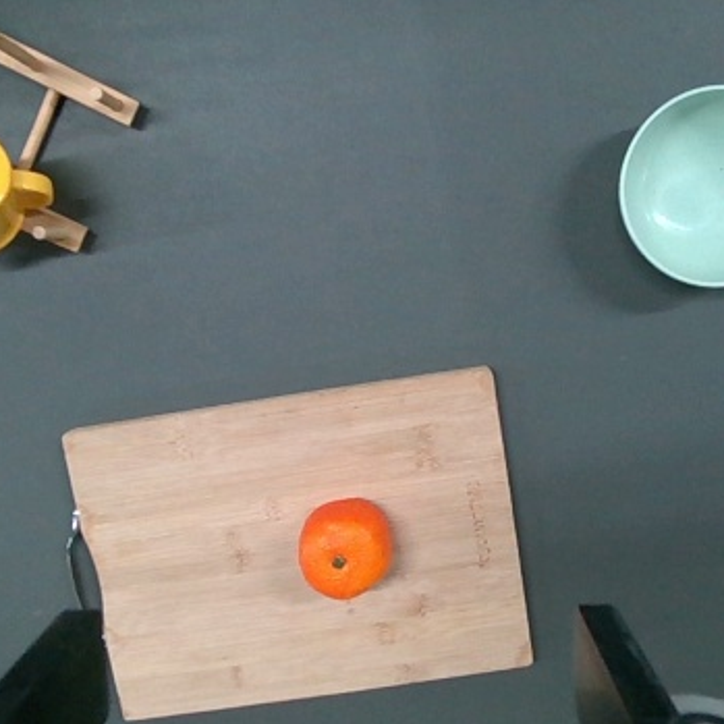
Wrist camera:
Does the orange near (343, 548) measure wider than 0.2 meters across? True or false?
False
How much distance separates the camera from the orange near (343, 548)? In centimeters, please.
Roughly 56.2 centimeters
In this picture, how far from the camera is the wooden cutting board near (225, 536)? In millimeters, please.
Roughly 621 millimeters
